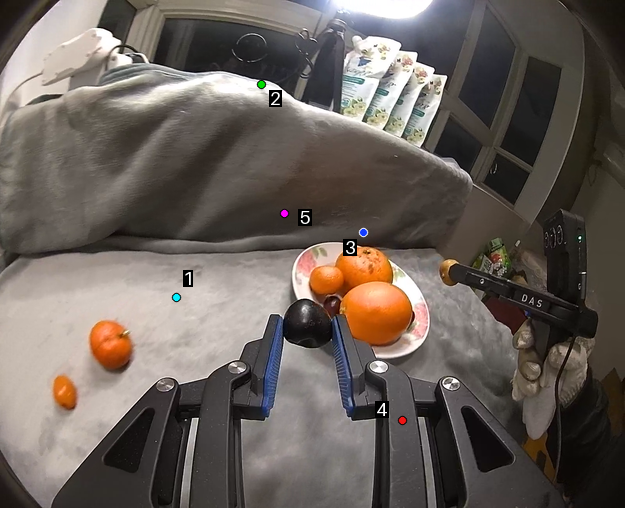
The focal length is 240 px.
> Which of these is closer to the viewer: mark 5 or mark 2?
mark 2
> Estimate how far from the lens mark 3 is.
15.7 inches
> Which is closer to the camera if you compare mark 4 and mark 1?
mark 4
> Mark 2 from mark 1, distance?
10.2 inches
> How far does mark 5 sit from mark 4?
11.4 inches
